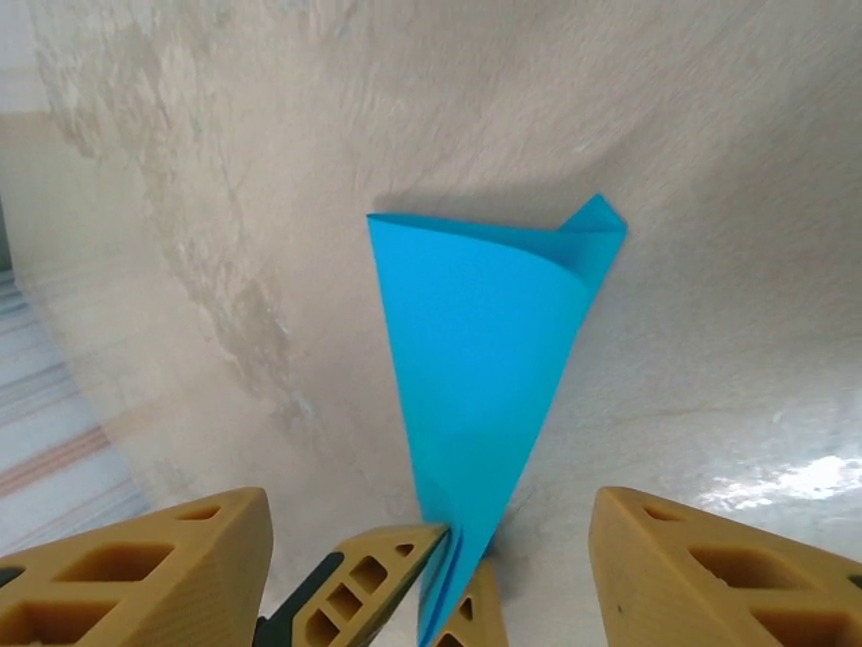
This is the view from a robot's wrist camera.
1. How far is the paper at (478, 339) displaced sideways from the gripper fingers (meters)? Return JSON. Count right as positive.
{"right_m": 0.014}
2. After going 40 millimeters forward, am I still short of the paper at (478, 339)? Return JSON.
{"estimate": true}
